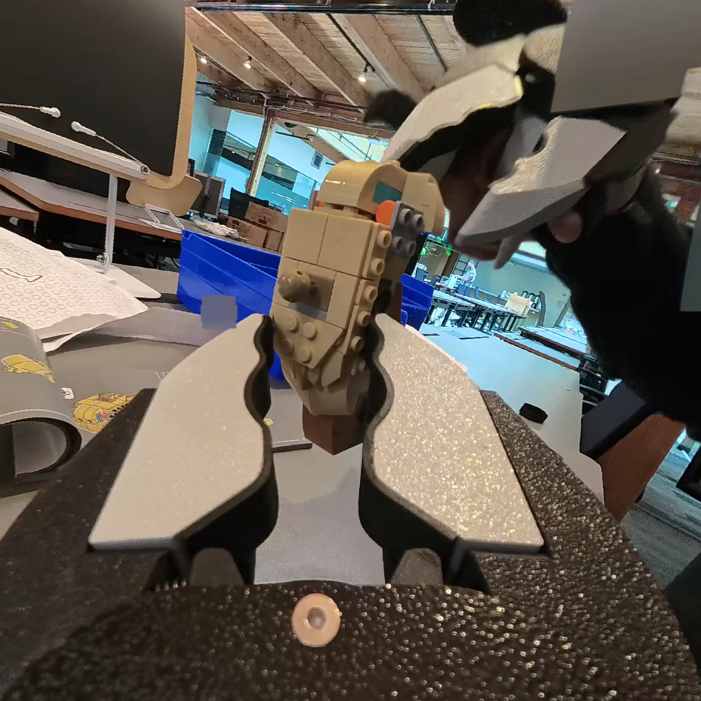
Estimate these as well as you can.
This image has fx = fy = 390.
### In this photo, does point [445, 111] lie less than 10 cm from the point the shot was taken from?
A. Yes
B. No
B. No

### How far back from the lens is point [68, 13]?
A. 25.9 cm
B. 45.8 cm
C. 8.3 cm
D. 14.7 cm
B. 45.8 cm

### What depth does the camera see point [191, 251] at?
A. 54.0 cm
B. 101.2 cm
A. 54.0 cm

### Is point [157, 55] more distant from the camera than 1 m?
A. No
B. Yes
A. No

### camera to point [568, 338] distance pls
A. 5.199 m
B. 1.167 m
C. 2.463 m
A. 5.199 m

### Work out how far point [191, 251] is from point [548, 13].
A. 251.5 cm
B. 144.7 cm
B. 144.7 cm

